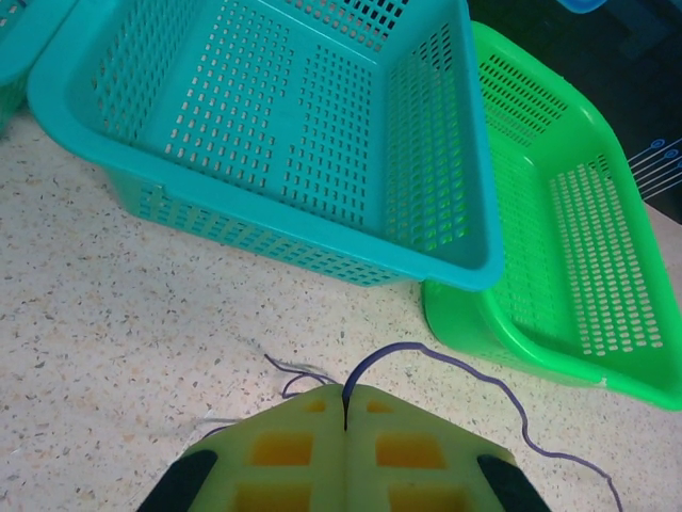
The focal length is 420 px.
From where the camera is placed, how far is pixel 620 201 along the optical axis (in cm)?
46.0

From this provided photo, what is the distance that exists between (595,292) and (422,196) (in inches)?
9.85

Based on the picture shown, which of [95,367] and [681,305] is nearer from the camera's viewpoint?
[95,367]

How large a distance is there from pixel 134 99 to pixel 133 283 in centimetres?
11.3

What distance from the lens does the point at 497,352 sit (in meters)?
0.311

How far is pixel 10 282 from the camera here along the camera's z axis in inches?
8.71

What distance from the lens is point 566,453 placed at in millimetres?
377

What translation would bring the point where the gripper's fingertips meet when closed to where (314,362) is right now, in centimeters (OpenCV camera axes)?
(-1.9, 4.0, 19.7)

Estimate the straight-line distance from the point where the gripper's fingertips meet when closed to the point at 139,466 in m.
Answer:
0.180

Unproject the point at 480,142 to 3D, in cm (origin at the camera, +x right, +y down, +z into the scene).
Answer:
(10.4, -8.5, 31.0)

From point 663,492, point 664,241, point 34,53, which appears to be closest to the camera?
point 34,53

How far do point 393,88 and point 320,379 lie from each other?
0.311 metres

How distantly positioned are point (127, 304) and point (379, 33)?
0.374 m

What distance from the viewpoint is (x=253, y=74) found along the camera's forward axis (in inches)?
14.55

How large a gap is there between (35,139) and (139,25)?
0.323 feet

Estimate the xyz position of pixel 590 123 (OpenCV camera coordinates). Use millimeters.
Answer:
(308, -163, 506)

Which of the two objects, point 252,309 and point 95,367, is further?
point 252,309

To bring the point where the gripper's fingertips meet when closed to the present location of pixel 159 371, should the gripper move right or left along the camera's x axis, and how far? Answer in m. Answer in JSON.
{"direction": "left", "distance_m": 0.107}

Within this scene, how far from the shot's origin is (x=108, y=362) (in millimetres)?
228

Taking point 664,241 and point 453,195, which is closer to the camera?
point 453,195

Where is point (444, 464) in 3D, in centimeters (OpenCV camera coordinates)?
(1.6, 3.1, 6.2)

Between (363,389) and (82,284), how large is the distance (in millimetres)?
217

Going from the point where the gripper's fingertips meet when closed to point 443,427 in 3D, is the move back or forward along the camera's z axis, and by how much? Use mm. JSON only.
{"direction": "back", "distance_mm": 22}

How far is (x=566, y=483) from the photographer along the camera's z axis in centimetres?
36.1

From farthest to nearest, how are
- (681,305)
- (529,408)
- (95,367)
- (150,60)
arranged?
(681,305)
(529,408)
(150,60)
(95,367)

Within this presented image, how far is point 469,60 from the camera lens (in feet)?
1.177

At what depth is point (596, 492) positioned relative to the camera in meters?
0.375
